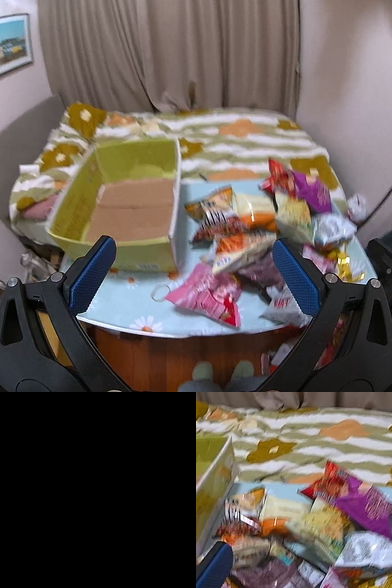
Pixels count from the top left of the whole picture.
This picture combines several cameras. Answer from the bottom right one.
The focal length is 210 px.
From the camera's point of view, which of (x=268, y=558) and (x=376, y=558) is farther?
(x=268, y=558)

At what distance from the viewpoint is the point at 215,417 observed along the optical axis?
1.30 metres

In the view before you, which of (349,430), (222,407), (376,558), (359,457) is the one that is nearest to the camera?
(376,558)

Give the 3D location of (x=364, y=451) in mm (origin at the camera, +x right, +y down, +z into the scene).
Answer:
(343, -187, 961)

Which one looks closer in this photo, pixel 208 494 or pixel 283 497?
pixel 208 494

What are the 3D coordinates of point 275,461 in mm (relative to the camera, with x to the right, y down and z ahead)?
(-83, -130, 935)

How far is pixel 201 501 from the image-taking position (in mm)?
395

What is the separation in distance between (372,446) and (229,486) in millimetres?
749

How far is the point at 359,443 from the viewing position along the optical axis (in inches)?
39.56

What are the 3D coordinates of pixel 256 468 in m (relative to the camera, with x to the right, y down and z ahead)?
(-0.168, -0.097, 0.929)

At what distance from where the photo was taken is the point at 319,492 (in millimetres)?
439

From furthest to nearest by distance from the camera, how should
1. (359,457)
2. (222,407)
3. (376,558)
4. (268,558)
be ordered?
(222,407) > (359,457) > (268,558) > (376,558)

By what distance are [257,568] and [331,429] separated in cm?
97.2

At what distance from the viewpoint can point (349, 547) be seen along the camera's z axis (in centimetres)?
29.5

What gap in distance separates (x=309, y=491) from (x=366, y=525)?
5.67 inches

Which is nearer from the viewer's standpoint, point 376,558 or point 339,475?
point 376,558

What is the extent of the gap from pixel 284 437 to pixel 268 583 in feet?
3.06

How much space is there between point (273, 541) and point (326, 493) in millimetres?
160

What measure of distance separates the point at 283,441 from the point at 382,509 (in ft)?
2.64

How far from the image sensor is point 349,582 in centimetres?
30.1

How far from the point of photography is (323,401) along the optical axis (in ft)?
4.75

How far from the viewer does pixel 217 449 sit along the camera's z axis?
0.56m

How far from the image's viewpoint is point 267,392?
4.666ft
